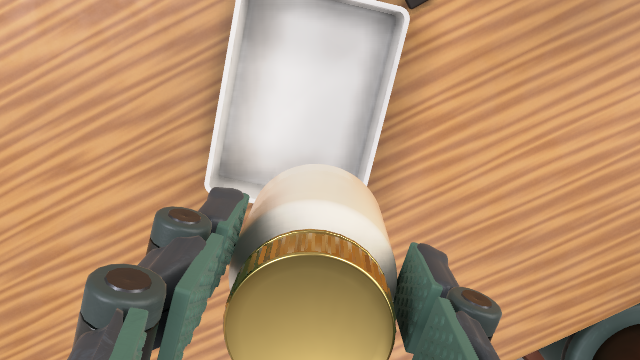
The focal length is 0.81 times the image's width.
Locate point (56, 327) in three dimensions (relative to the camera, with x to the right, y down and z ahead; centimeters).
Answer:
(-45.1, 25.3, 89.5)

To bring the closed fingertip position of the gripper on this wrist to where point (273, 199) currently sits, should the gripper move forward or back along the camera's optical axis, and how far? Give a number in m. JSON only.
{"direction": "forward", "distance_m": 0.022}

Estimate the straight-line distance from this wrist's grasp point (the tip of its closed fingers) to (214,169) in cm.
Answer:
62.3

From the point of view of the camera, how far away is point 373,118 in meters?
0.778

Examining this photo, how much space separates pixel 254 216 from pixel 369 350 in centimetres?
6.2

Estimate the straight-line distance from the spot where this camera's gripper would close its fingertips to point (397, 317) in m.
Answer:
0.033

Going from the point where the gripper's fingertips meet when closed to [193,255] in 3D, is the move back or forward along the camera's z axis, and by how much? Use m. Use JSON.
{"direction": "back", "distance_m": 0.040}

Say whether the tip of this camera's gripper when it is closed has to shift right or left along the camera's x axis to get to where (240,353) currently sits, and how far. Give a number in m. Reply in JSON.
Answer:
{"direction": "left", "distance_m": 0.024}

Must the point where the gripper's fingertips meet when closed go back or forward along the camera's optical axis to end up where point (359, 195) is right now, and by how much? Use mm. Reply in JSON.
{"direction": "forward", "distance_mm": 33}

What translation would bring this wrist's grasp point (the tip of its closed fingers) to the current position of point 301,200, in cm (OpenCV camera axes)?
(-0.7, -2.3, 1.0)

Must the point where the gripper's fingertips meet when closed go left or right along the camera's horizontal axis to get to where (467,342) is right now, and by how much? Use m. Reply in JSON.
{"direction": "right", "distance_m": 0.036}

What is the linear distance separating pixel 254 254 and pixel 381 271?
0.132 feet

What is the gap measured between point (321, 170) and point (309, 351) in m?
0.083

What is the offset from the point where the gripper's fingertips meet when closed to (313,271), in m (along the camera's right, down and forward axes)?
(-0.002, -0.004, -0.020)

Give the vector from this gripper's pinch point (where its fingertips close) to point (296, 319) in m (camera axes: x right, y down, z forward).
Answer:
(-0.007, 0.010, -0.016)

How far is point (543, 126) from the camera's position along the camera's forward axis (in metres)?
0.810

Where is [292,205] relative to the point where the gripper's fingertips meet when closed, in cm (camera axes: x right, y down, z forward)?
(-1.0, -2.1, 0.8)

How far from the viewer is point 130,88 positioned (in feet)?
2.588

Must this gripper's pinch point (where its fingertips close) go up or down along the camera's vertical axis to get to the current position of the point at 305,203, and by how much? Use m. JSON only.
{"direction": "up", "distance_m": 0.022}

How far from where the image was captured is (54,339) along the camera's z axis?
901mm
